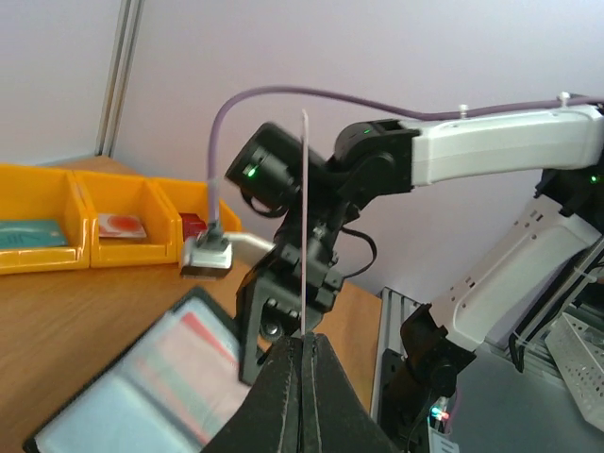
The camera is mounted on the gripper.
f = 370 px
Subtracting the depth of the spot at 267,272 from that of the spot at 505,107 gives 32.8 cm.
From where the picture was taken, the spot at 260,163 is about 33.4 cm away.
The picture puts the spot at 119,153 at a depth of 87.0 cm.
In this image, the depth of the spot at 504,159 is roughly 34.5 cm.
